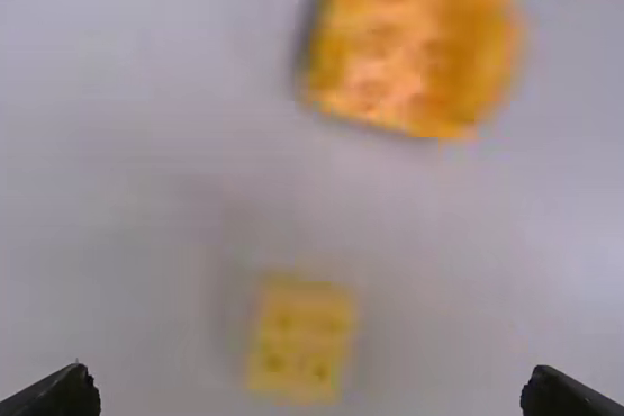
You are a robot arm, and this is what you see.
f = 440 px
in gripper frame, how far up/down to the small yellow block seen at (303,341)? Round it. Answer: Down: 0.03 metres.
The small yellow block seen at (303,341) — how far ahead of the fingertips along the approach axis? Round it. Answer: Roughly 0.05 metres.
